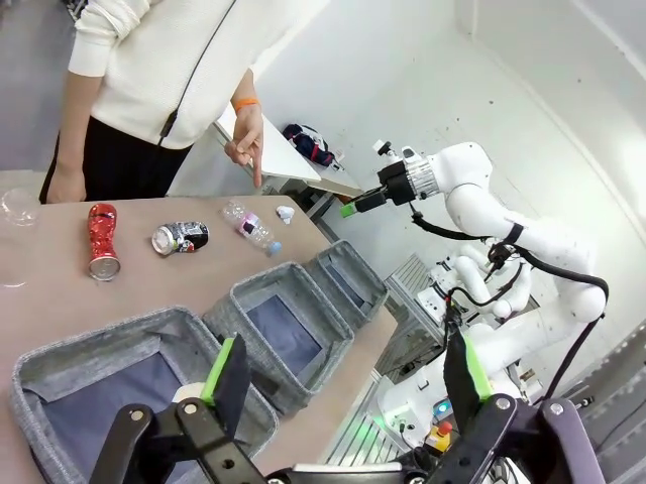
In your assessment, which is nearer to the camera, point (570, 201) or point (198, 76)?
point (198, 76)

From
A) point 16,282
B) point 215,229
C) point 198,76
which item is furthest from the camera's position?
point 215,229

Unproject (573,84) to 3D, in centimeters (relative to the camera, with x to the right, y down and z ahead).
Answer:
(204.7, -136.6, 233.5)

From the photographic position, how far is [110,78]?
0.555 m

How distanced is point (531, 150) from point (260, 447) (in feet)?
12.213

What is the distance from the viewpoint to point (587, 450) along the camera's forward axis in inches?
2.66

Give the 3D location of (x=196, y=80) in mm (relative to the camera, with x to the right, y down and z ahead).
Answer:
(-266, -340, 655)

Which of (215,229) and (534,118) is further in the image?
(534,118)

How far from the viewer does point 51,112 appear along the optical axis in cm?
139.3

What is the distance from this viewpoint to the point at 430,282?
2626 mm

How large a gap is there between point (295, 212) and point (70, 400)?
3.257 feet

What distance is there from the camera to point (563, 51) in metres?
2.104

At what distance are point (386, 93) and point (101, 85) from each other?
3569mm

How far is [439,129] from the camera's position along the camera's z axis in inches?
139.31

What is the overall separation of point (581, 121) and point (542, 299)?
1.816 meters

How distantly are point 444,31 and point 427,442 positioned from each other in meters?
3.849

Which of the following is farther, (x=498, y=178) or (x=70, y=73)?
(x=498, y=178)

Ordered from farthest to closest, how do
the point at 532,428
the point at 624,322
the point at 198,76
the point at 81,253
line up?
the point at 624,322 → the point at 198,76 → the point at 81,253 → the point at 532,428

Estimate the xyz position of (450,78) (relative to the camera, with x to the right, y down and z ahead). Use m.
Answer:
(1.292, -1.789, 3.417)

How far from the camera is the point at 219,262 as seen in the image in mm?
742

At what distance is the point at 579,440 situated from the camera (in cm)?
7.2

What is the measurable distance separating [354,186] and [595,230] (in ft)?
8.167

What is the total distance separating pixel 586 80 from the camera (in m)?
2.125
